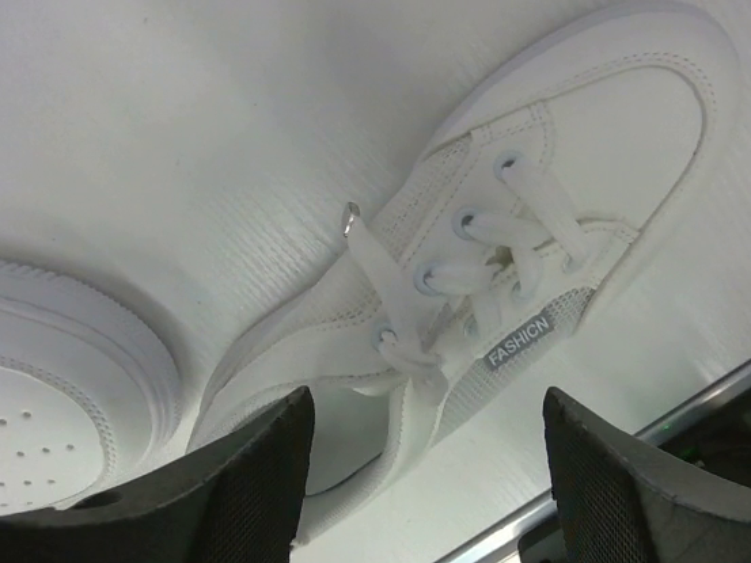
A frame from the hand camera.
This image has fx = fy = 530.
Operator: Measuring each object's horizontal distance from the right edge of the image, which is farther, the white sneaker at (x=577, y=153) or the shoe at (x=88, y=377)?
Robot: the shoe
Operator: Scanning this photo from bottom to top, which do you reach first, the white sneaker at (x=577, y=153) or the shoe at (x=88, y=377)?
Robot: the shoe
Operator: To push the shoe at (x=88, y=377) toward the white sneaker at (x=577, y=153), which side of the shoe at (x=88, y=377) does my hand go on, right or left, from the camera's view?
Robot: left
